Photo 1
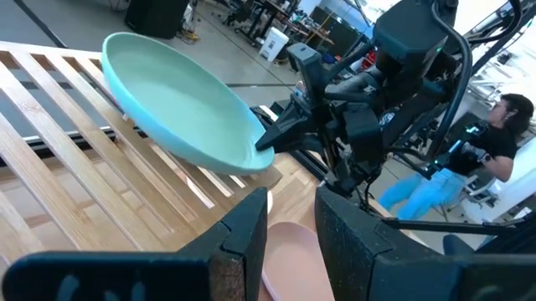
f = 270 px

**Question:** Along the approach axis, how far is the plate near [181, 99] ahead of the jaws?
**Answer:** 20.5 cm

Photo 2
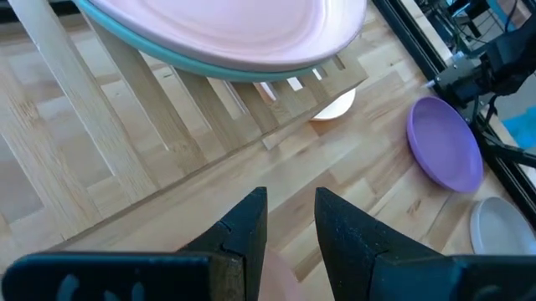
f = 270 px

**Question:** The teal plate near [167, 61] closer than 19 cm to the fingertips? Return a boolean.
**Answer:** true

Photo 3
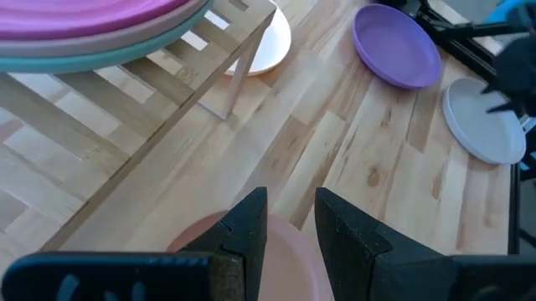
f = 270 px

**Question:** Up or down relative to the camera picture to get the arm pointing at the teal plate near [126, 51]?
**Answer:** up

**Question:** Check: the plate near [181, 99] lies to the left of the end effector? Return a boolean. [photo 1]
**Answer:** true

